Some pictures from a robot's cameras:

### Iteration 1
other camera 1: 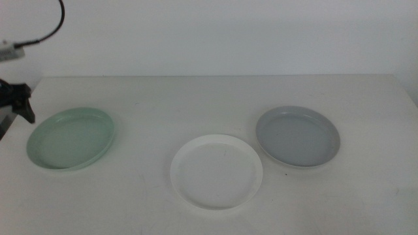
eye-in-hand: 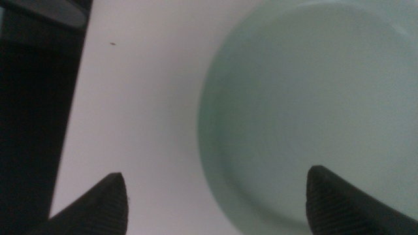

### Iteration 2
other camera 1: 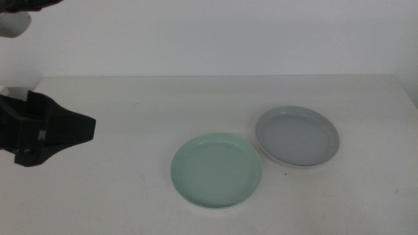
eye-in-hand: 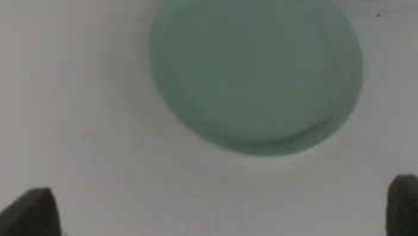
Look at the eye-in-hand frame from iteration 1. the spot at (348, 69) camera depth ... 21.0 centimeters
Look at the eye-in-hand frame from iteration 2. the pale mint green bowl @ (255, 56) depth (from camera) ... 46.2 centimeters
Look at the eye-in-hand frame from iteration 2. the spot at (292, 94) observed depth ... 45.1 centimeters
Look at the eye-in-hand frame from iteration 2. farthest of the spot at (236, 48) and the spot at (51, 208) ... the spot at (236, 48)
